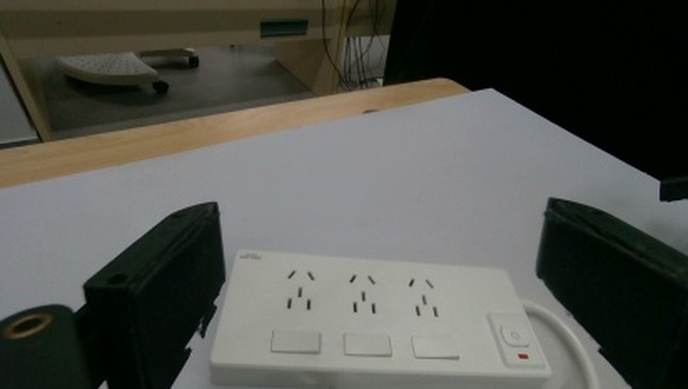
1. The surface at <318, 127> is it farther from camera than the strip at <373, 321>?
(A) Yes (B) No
(A)
